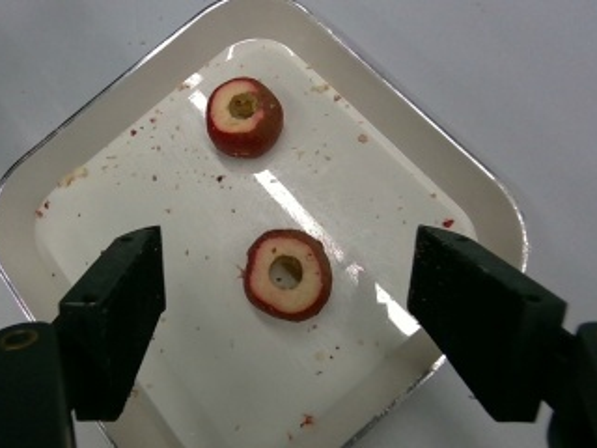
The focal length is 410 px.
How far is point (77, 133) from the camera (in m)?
0.160
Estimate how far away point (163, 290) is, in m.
0.102
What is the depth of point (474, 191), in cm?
13.8
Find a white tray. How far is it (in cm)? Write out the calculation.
Location: (252, 379)
Opposite edges: (110, 88), (391, 408)
Apparent span = √((391 - 110)² + (408 - 88)²) = 426 px
Physical span ≈ 15.0 cm
Distance = focal length × physical span / apparent span = 410 × 15.0 / 426 = 14.4 cm
